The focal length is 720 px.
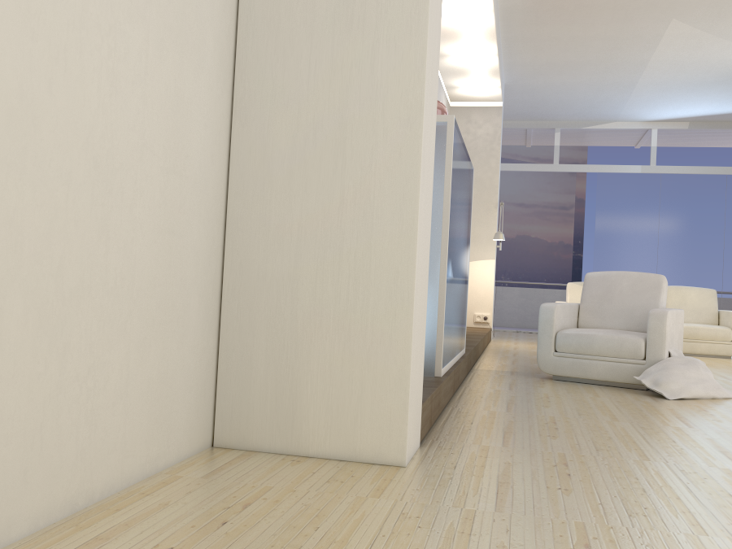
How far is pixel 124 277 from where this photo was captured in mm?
2023

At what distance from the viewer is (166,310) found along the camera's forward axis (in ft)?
7.44

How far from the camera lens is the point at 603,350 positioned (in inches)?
204

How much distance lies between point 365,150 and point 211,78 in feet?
1.94

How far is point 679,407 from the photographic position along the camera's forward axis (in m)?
4.29

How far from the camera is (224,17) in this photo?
2591 mm

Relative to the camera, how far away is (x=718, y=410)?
4.27 metres

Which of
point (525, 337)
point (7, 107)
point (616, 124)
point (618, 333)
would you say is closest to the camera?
point (7, 107)

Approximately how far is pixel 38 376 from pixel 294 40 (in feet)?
5.03

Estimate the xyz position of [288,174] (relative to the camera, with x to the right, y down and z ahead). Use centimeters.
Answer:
(-28, -36, 262)

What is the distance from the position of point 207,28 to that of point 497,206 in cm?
766

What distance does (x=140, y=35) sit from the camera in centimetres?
204

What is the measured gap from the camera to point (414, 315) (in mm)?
2523

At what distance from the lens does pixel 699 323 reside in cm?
915

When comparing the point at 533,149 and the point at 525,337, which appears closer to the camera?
the point at 525,337

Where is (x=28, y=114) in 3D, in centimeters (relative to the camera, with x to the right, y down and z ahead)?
(-75, -36, 160)

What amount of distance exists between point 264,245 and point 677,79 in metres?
8.56

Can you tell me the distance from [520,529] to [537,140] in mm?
12091

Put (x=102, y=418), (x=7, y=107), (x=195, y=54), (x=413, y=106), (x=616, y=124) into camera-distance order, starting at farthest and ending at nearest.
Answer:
1. (x=616, y=124)
2. (x=413, y=106)
3. (x=195, y=54)
4. (x=102, y=418)
5. (x=7, y=107)

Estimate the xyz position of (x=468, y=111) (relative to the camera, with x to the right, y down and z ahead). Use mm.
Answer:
(1410, -2241, 9870)

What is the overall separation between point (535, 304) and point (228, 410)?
11.2 m

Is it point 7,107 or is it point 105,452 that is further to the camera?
point 105,452

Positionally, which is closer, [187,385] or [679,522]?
[679,522]
